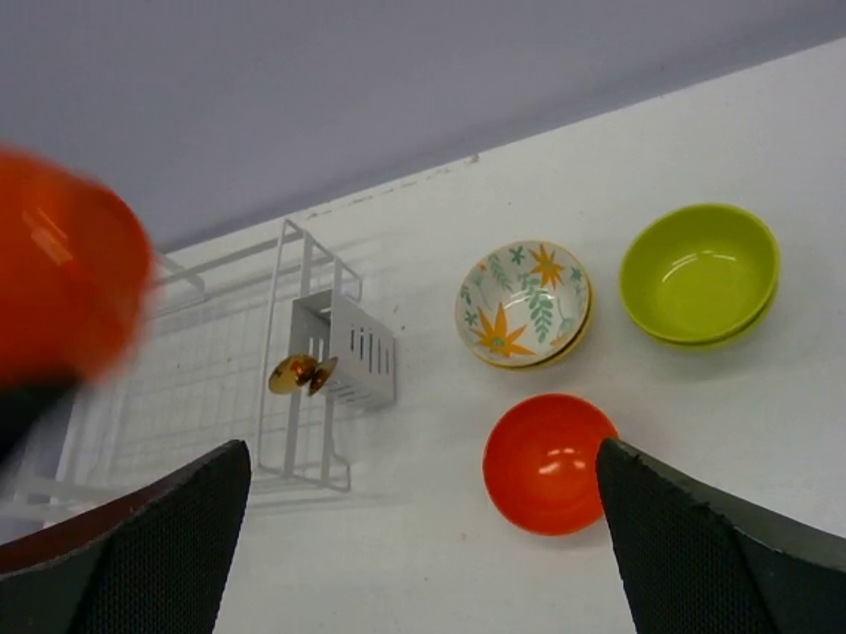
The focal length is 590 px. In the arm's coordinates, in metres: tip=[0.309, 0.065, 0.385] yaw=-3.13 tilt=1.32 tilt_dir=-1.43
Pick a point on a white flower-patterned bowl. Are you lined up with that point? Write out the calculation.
White flower-patterned bowl: at (521, 311)
Spot straight below the gripper: (646, 560)
Gap right in the picture ≈ -0.078 m
Gap up in the picture ≈ 0.228 m
Picture right, in the arm's axes = (cos(yaw), sin(yaw)) = (cos(-3.13), sin(-3.13)) = (-1.000, -0.012)
Picture up, in the arm's axes = (-sin(yaw), cos(yaw)) = (0.012, -1.000)
Move = gap right × picture right + gap up × picture up = -0.078 × (-1.000, -0.012) + 0.228 × (0.012, -1.000) = (0.081, -0.227) m
Goal = tip + move = (0.309, 0.065) + (0.081, -0.227) = (0.390, -0.162) m
Length of the move = √(0.081² + (-0.227)²) = 0.241 m
Lined up (within 0.02 m)? 0.241 ≥ 0.02, so no
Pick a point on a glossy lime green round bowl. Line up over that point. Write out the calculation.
Glossy lime green round bowl: at (702, 268)
Spot straight below the gripper: (646, 560)
Gap right in the picture ≈ 0.082 m
Gap up in the picture ≈ 0.225 m
Picture right, in the arm's axes = (cos(yaw), sin(yaw)) = (cos(-3.13), sin(-3.13)) = (-1.000, -0.012)
Picture up, in the arm's axes = (-sin(yaw), cos(yaw)) = (0.012, -1.000)
Move = gap right × picture right + gap up × picture up = 0.082 × (-1.000, -0.012) + 0.225 × (0.012, -1.000) = (-0.079, -0.226) m
Goal = tip + move = (0.309, 0.065) + (-0.079, -0.226) = (0.230, -0.161) m
Length of the move = √((-0.079)² + (-0.226)²) = 0.239 m
Lined up to begin with (within 0.02 m)? 0.239 ≥ 0.02, so no
